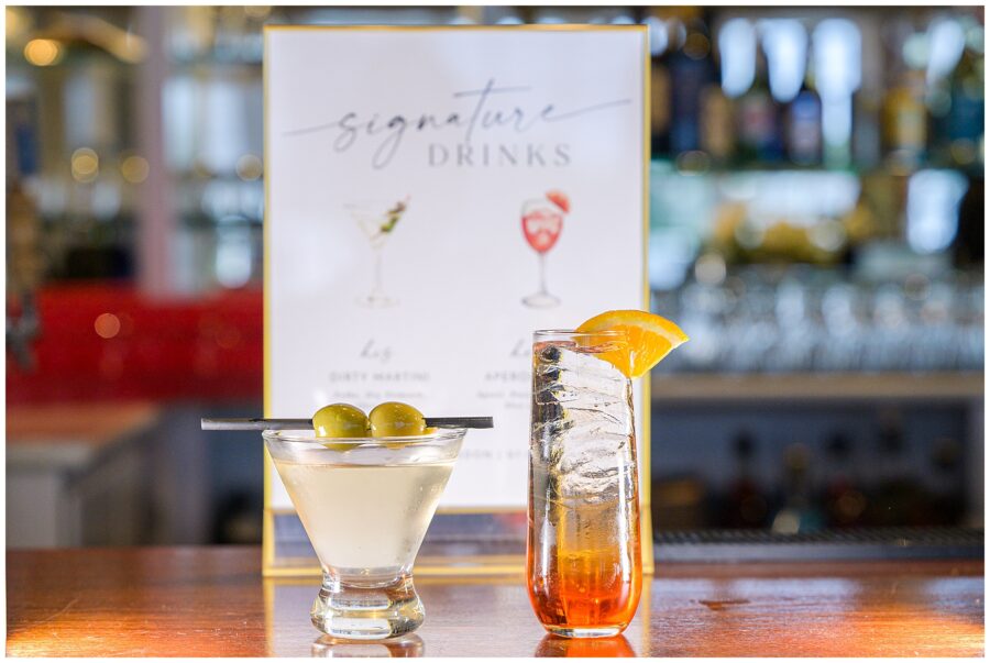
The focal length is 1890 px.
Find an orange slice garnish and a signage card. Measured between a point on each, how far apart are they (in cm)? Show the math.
Orange slice garnish: at (636, 340), depth: about 94.2 cm
Signage card: at (447, 221), depth: about 111.2 cm
Gap in the image plane: about 12.1 cm
Depth gap = 111.2 - 94.2 = 17.0 cm
Distance = sqrt(gap in the image plane^2 + depth gap^2) = sqrt(12.1^2 + 17.0^2) = 20.9 cm
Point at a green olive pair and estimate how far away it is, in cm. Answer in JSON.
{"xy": [370, 422], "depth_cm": 93.4}
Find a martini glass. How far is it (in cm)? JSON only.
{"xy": [364, 521], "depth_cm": 92.6}
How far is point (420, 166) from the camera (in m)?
1.113
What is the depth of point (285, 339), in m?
1.103
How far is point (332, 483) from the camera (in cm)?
91.9
